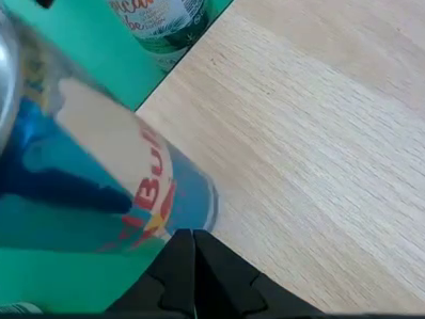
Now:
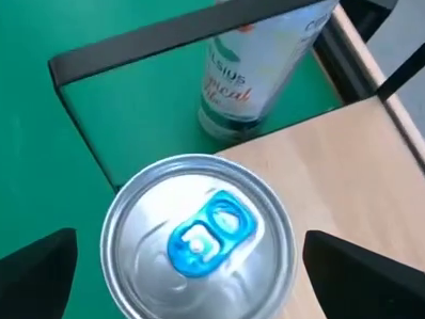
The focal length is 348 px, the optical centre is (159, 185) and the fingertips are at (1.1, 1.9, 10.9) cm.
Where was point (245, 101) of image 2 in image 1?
[153, 3]
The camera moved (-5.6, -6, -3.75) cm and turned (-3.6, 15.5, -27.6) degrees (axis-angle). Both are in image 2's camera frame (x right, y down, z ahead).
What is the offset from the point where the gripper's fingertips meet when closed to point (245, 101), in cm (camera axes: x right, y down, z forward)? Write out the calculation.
In image 1: (153, 3)
Lens distortion: small
With the camera's turn undone = (153, 3) rotated by (3.6, -15.5, 27.6) degrees = (154, -30)
Disparity in y = -30 - 101 = -131 px
Pixels from centre = -30 - 185 = -215 px
Depth = (focal length * move down - pixels from centre * move ahead) / disparity = (348 * (-6) - (-215) * (-3.75)) / (-131) = (-2088 - 806.25) / (-131) = -2894.25 / (-131) = 22.1 cm
Right of the camera = (x - centre x) * depth / focal length = (245 - 159) * 22.1 / 348 = 5.5 cm
Down from the camera = (y - centre y) * depth / focal length = (101 - 185) * 22.1 / 348 = -5.3 cm
Offset = (right, down, depth) - fingertips = (5.5, -5.3, 22.1) - (1.1, 1.9, 10.9) = (4.4, -7.2, 11.2) cm
Would closing now pinch that exact spot? no
